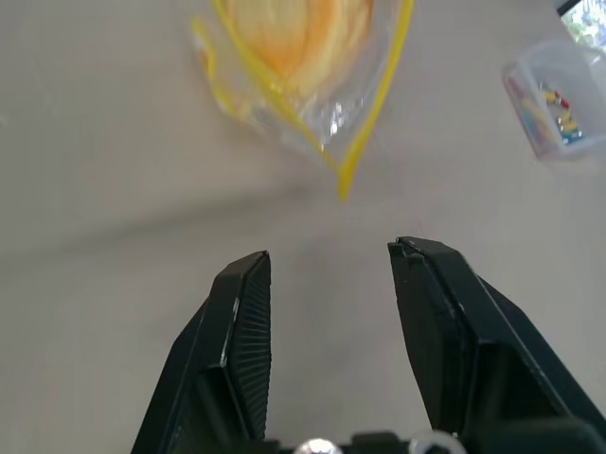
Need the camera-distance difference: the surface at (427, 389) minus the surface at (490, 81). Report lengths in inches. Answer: -9.6
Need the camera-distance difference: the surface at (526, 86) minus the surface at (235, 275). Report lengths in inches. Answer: 9.5
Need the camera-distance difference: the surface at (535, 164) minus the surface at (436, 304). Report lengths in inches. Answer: 9.4
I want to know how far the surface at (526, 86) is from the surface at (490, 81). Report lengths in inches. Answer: 1.3
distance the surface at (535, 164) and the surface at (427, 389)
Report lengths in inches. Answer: 11.9
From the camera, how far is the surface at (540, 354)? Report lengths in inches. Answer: 2.4
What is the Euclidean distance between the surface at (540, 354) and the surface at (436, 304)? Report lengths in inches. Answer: 0.7
